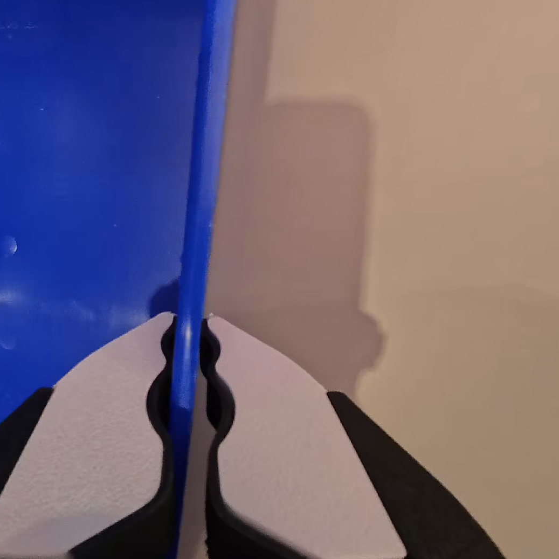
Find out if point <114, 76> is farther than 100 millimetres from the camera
Yes.
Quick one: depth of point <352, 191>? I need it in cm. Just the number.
18.8
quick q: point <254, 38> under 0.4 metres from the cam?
Yes.
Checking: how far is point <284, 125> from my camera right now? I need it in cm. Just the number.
18.7
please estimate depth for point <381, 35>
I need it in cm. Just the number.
18.7
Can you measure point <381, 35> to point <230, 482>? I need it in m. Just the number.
0.173
